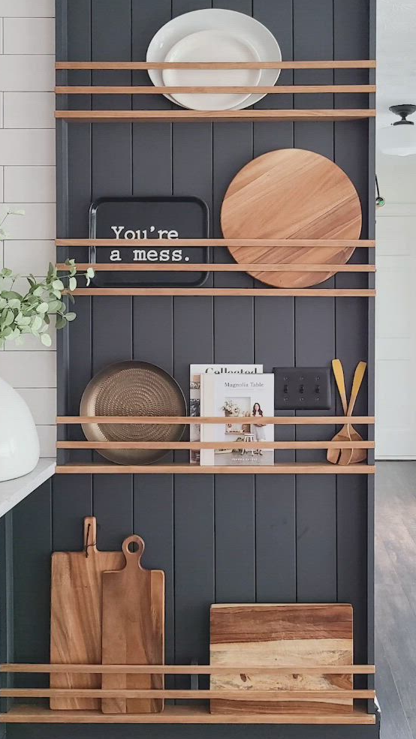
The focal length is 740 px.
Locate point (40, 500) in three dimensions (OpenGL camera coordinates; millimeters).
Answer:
(-493, -383, -2177)

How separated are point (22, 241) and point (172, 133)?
0.53 m

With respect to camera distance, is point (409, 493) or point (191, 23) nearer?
point (191, 23)

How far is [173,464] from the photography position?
2.14 meters

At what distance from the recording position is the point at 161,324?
7.03ft

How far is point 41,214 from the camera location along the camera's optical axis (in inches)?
83.5

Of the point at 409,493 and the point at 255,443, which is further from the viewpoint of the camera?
the point at 409,493

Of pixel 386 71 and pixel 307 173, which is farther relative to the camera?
pixel 386 71

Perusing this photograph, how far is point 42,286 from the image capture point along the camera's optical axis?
1855 mm

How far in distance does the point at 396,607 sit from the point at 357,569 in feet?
4.47

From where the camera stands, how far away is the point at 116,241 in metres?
2.04

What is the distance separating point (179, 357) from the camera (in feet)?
7.06

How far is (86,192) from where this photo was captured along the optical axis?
2122 mm

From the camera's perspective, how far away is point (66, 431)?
2161 mm

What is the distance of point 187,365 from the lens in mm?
2156

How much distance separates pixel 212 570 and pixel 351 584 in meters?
0.40

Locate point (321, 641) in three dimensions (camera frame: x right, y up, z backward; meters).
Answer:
(0.32, -0.77, -2.15)

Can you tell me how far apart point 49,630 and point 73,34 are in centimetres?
173

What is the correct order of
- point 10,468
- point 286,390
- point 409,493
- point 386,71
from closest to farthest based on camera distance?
1. point 10,468
2. point 286,390
3. point 386,71
4. point 409,493

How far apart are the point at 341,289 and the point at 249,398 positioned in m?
0.40

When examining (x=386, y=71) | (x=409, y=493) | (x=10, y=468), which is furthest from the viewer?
(x=409, y=493)

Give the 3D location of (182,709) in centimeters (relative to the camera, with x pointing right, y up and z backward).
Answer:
(-8, -98, -217)

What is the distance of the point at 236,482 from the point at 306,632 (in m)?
0.47
